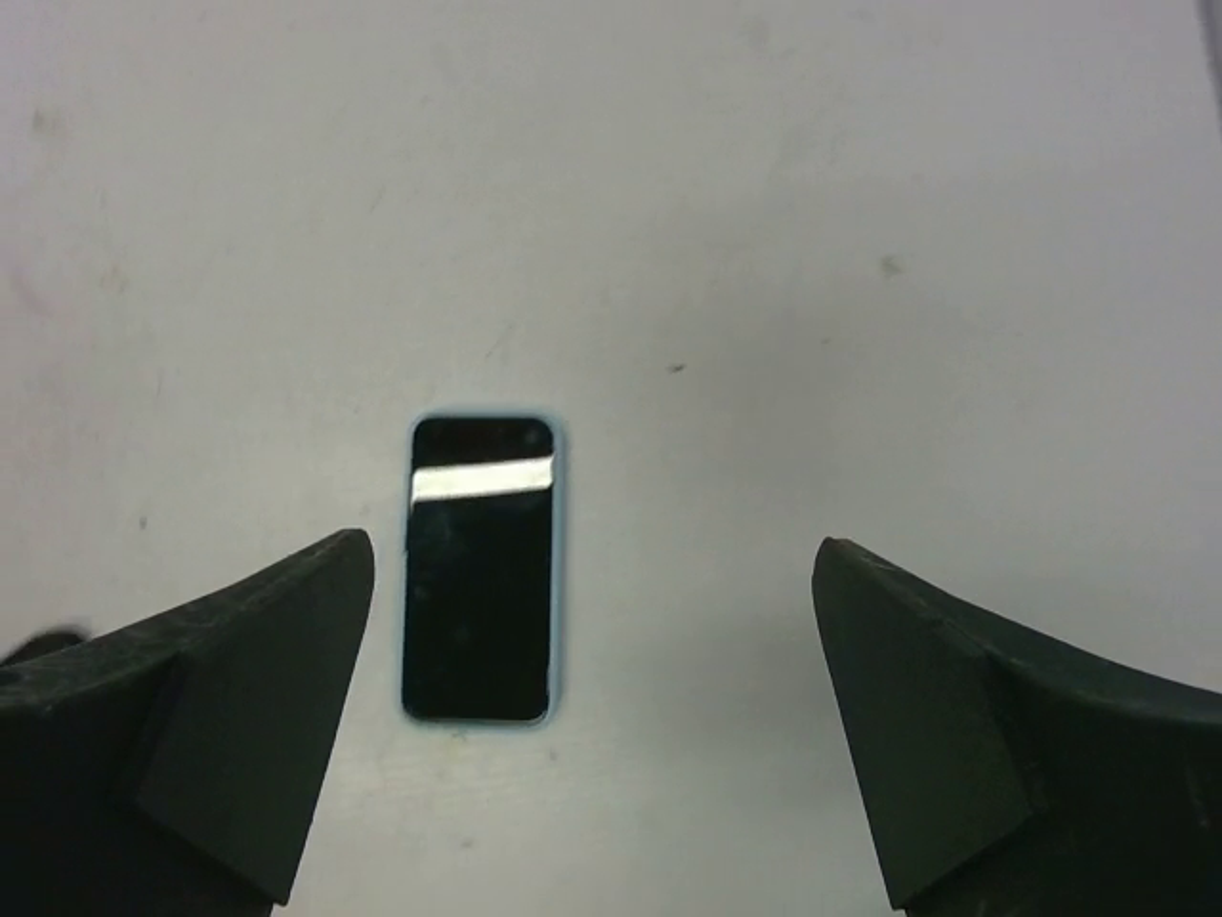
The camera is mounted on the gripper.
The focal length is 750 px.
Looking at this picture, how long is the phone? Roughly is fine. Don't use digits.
fourteen centimetres

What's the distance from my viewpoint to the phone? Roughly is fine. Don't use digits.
thirty-five centimetres

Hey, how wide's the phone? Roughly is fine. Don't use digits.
seven centimetres

